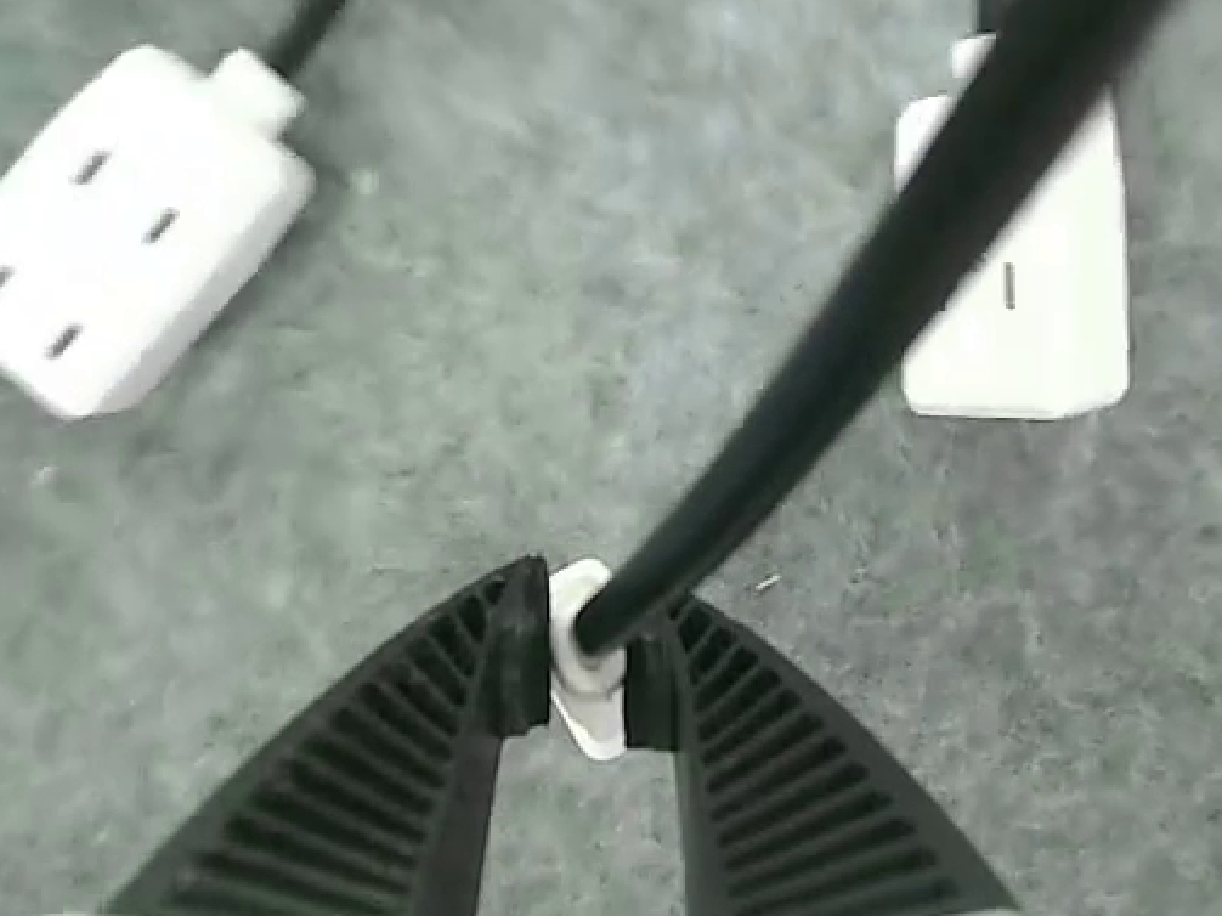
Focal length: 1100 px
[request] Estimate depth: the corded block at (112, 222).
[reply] 16.1 centimeters.
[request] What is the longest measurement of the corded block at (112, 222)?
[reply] 6.0 centimeters.
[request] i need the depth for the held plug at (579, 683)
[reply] 12.7 centimeters.
